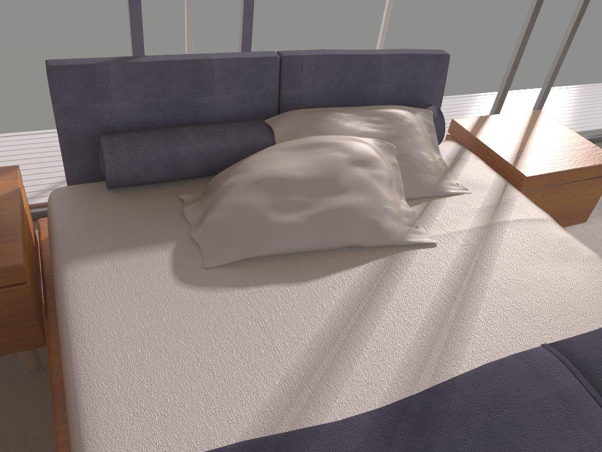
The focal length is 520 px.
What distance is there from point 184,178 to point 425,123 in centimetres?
106

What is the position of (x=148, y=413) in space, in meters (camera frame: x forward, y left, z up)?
(1.22, 0.36, -0.44)

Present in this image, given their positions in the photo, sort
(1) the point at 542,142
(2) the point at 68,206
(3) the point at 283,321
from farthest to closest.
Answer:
(1) the point at 542,142
(2) the point at 68,206
(3) the point at 283,321

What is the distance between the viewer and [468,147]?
8.62ft

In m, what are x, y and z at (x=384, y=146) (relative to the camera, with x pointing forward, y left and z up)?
(2.02, -0.32, 0.31)

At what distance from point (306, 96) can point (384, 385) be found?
126cm

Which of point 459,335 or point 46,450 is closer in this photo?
point 459,335

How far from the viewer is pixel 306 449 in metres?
1.18

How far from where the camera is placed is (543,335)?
5.15 ft

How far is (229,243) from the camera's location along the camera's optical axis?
5.47 ft

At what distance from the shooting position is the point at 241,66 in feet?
6.53

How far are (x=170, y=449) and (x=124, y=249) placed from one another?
27.3 inches

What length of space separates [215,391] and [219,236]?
1.78ft

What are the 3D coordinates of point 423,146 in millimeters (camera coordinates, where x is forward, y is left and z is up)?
(2148, -505, 326)

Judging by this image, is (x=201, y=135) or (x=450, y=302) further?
(x=201, y=135)

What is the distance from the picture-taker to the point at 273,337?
144cm

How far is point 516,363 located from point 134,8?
6.25ft

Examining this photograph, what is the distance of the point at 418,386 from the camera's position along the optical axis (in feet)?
4.50

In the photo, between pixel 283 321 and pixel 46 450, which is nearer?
pixel 283 321

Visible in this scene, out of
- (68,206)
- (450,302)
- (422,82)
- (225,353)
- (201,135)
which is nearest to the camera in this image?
(225,353)

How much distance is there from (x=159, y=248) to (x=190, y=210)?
197mm

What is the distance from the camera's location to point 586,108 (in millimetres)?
4343

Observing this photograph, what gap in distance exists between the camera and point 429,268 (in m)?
1.75
